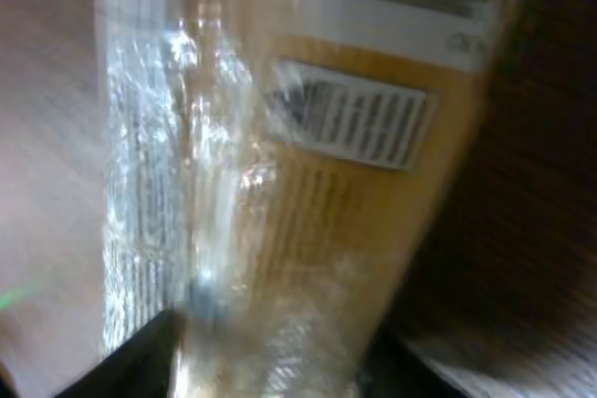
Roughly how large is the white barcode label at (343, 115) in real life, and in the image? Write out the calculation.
Real span ≈ 2.8 cm
Edges: (271, 99), (424, 133)
Span in pixels = √((424 − 271)² + (133 − 99)²) = 157 px
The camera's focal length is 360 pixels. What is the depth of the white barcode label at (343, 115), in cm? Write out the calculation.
Depth = focal length × real span / span in pixels = 360 × 2.8 / 157 = 6.4 cm
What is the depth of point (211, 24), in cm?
8.1
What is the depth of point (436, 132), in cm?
6.5
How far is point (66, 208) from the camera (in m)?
0.171
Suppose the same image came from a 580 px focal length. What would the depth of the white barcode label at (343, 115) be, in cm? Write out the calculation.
Depth = focal length × real span / span in pixels = 580 × 2.8 / 157 = 10.3 cm
